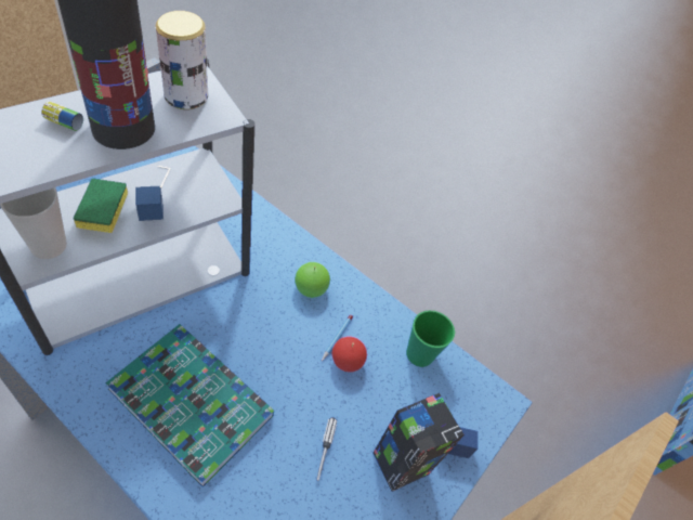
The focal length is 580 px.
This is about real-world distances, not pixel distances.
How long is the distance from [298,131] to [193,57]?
73.49 inches

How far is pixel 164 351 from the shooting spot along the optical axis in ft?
3.27

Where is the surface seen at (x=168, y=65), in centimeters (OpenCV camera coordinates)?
(-24.6, -26.8, 78.5)

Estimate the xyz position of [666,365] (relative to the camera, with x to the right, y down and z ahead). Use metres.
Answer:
(1.141, 0.378, 2.163)

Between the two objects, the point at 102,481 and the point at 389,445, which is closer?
the point at 389,445

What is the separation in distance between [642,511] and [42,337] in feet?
5.83

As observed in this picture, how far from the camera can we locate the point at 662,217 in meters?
2.63

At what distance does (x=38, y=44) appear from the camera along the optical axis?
7.248 feet

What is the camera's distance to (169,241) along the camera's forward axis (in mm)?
1154

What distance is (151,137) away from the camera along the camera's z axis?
80.0 cm

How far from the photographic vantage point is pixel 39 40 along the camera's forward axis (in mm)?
2202

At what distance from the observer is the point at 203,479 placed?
881 millimetres

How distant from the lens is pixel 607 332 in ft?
7.26

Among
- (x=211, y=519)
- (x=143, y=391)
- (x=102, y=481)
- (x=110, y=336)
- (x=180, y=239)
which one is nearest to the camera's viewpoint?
(x=211, y=519)

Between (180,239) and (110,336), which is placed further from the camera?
(180,239)

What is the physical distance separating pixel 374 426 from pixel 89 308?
1.823ft

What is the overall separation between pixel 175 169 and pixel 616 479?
86.6 cm

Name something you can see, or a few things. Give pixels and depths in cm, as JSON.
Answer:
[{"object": "sponge", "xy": [101, 205], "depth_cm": 91.8}, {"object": "cup", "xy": [39, 226], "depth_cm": 80.2}, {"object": "battery", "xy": [62, 115], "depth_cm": 77.0}, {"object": "box", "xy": [416, 441], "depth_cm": 80.5}]
